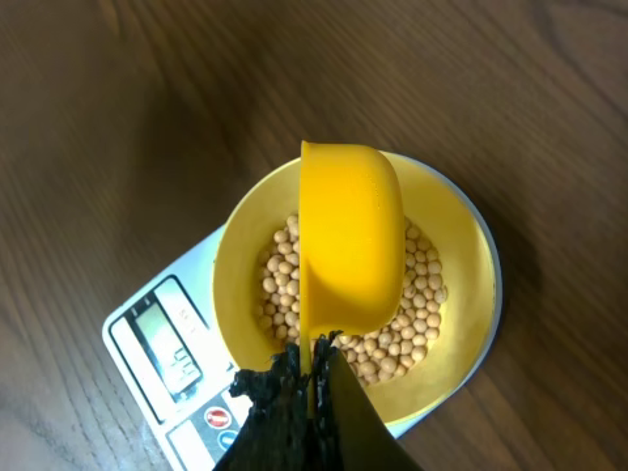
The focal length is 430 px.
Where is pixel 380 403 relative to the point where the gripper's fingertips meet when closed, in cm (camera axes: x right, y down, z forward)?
(3.2, 3.8, 8.9)

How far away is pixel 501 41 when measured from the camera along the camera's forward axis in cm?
30.2

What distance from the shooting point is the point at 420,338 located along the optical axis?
0.207 m

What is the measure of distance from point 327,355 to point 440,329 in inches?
5.18

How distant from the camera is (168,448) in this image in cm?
23.5

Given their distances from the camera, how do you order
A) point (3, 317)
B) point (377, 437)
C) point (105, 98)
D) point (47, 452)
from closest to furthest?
point (377, 437) → point (47, 452) → point (3, 317) → point (105, 98)

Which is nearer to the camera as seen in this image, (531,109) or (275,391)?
(275,391)

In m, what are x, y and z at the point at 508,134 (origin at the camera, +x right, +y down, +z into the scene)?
(0.127, -0.067, 0.282)

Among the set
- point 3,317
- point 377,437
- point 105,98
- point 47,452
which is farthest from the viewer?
point 105,98

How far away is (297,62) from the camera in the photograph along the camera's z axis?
0.315m

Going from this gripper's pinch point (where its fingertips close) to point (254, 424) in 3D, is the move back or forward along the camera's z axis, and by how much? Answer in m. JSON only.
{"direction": "back", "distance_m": 0.027}

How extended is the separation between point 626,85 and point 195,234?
30.1cm

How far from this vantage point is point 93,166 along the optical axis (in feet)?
1.011

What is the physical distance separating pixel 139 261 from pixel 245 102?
0.447 feet

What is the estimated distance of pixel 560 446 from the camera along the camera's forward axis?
230mm

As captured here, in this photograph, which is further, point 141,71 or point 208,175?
point 141,71

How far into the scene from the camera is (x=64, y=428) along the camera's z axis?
25.8cm

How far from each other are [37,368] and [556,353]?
12.62 inches

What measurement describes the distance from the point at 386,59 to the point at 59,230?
266 mm

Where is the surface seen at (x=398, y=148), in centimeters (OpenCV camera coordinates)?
(5.6, -5.8, 28.7)

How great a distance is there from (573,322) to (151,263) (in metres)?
0.262

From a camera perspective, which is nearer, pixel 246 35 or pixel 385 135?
pixel 385 135

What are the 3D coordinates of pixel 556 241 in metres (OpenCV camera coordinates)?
(0.146, 0.003, 0.260)

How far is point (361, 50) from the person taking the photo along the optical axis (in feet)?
1.021

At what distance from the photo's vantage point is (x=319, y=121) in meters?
0.299

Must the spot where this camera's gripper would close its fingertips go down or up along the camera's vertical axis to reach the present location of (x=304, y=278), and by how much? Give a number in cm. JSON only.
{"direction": "up", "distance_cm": 2.3}

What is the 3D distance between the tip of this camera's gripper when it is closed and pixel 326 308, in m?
0.026
